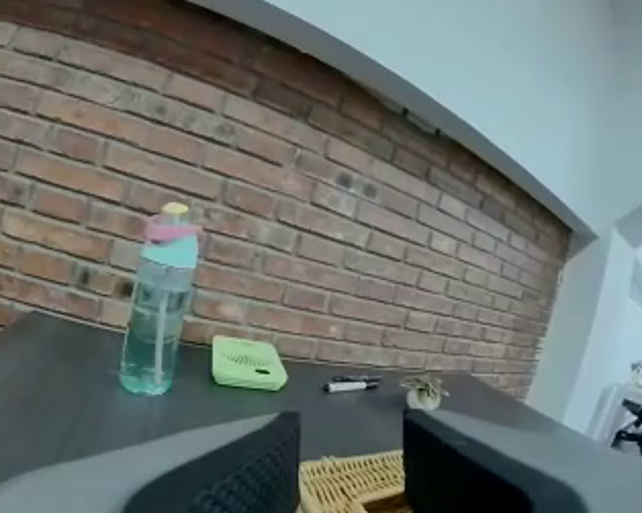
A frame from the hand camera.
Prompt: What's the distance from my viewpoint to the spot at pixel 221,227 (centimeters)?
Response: 63.6 centimeters

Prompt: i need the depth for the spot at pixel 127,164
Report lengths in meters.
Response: 0.555 meters

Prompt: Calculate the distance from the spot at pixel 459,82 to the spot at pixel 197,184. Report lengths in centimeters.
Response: 65.0 centimeters

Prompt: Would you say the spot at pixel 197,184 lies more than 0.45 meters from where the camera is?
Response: yes

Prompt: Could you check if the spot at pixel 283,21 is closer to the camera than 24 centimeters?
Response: no

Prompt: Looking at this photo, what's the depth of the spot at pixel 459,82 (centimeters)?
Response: 65.2 centimeters

